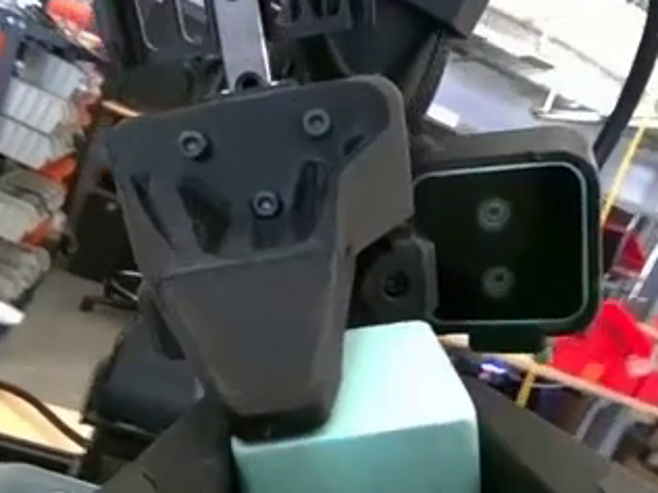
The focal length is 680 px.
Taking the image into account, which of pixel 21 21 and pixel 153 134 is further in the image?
pixel 21 21

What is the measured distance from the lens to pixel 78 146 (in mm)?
2868

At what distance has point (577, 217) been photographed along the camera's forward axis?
178mm

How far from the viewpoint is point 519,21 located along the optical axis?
13.984ft

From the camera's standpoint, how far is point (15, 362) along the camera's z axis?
7.837ft

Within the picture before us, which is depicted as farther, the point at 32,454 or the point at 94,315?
the point at 94,315

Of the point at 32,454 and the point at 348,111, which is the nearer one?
the point at 348,111

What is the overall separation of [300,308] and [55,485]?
41.3cm

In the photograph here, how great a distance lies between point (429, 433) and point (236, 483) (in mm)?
24

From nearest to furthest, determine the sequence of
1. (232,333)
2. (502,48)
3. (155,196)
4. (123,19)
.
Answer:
(232,333) → (155,196) → (123,19) → (502,48)

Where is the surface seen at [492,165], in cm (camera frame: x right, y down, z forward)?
(4.2, -2.1, 18.0)

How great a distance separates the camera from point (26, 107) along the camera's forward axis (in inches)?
88.44

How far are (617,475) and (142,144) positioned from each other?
98mm

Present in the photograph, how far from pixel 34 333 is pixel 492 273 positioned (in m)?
2.830

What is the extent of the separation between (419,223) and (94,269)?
355.6 centimetres

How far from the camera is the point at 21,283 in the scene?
252.3 cm

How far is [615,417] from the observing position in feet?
9.501

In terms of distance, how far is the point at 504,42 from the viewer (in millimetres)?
4309

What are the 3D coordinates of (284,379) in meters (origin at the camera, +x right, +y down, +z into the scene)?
(-0.006, 0.016, 0.082)

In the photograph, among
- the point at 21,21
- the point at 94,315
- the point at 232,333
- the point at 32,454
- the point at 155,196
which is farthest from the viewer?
the point at 94,315

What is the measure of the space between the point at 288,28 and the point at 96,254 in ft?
11.656

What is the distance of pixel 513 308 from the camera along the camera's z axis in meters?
0.186

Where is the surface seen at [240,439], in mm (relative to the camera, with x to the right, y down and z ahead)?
(-11, 24, 82)
